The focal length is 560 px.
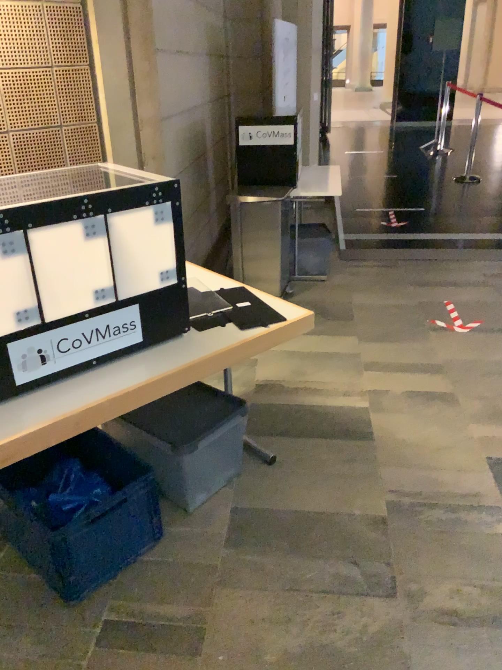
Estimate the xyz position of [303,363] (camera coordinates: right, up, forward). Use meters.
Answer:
(0.31, -0.21, 3.19)

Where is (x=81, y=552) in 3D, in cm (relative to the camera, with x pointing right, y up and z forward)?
(-54, -72, 180)

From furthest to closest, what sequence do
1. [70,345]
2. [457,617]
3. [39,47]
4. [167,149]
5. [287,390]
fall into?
1. [167,149]
2. [287,390]
3. [39,47]
4. [457,617]
5. [70,345]

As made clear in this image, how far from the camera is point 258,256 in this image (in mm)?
3906

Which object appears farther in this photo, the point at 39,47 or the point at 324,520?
the point at 39,47

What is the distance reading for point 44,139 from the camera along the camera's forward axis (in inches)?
99.8

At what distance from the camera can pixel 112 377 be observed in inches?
65.2

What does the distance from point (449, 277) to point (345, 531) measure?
2.91 meters

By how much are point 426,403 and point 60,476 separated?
1751 mm

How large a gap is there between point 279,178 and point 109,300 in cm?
296

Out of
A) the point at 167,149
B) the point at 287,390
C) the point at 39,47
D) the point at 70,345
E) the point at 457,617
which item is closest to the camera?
the point at 70,345

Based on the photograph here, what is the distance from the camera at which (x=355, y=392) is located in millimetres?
2902

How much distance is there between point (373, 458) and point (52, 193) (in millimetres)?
1683

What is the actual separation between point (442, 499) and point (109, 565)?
4.13ft

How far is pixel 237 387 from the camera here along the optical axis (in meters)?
2.98

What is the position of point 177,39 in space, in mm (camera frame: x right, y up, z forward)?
(-530, 2120, 4098)

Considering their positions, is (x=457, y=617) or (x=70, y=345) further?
(x=457, y=617)

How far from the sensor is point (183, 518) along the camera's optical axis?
83.9 inches

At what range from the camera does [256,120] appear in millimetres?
4180

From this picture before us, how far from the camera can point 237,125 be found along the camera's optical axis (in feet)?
13.5

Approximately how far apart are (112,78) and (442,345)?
2.33 metres

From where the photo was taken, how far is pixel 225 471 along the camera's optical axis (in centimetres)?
229

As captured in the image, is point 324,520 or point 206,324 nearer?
point 206,324
